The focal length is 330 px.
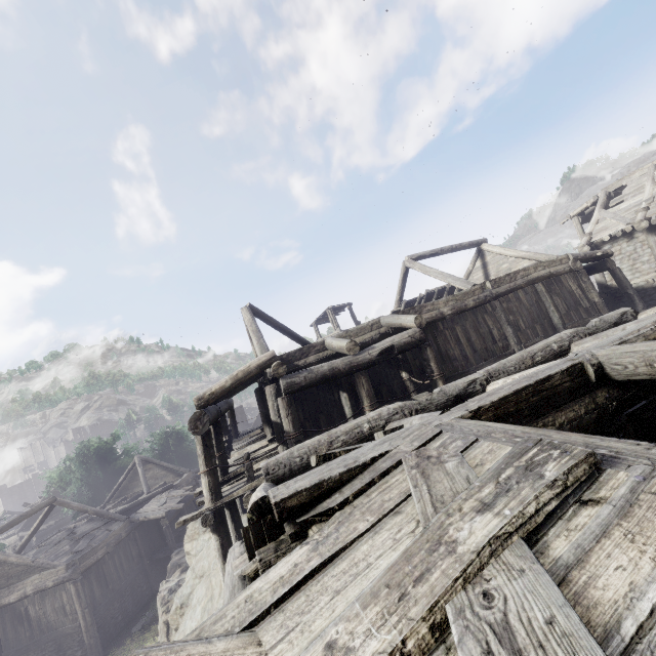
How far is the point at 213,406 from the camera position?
412 inches

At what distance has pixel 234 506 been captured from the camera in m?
10.4

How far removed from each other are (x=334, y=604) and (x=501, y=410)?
109 inches

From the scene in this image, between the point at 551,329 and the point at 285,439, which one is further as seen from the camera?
the point at 551,329

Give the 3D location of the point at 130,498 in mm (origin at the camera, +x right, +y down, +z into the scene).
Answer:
(-17257, 14926, 28688)

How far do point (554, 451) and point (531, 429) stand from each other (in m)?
0.73

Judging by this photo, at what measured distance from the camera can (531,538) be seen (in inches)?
66.3

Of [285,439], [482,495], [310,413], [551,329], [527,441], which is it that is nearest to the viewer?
[482,495]

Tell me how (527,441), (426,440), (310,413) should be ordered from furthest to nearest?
(310,413)
(426,440)
(527,441)

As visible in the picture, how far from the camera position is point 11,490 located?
6431 cm

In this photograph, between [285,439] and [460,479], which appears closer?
[460,479]

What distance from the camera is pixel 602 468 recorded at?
6.07ft

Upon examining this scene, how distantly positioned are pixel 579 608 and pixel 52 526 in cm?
5477

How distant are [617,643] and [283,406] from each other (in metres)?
8.10

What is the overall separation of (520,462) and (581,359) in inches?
117

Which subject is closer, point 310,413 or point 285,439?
point 285,439

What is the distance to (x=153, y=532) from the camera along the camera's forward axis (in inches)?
937

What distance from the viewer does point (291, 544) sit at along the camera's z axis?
303cm

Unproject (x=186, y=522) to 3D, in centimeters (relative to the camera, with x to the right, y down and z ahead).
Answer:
(-338, 462, 780)

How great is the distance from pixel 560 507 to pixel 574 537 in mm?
210

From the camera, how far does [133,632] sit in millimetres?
17438

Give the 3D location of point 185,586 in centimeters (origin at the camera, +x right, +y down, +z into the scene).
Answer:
(-544, 984, 1247)

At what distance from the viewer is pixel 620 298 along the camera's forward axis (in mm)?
17812
